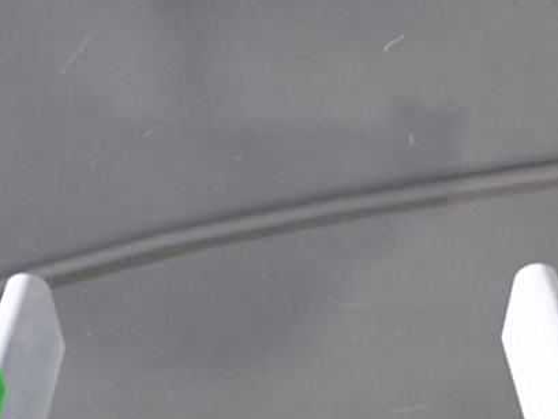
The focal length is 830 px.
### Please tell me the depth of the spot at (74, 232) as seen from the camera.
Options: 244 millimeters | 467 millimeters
244 millimeters

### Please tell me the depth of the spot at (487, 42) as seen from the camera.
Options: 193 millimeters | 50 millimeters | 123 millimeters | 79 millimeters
193 millimeters

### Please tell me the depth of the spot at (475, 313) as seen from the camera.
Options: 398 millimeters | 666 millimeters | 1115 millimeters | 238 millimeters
238 millimeters

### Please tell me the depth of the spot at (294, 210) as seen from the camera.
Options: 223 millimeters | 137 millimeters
223 millimeters

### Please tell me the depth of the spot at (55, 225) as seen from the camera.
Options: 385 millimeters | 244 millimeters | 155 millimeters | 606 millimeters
244 millimeters

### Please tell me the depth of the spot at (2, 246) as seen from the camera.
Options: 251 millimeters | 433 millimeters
251 millimeters

